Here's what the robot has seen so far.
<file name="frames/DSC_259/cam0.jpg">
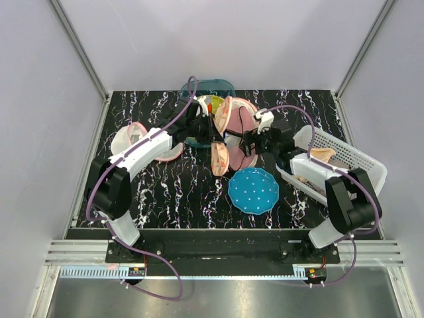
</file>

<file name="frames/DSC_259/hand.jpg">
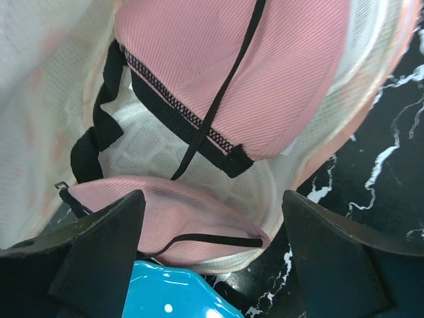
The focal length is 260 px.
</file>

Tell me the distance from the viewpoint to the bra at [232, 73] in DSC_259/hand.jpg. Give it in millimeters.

142 millimeters or so.

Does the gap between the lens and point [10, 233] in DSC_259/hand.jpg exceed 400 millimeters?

Nope.

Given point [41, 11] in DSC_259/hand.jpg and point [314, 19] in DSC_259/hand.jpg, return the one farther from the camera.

That would be point [314, 19] in DSC_259/hand.jpg.

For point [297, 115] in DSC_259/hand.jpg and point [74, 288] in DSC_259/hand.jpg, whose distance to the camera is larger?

The more distant is point [297, 115] in DSC_259/hand.jpg.

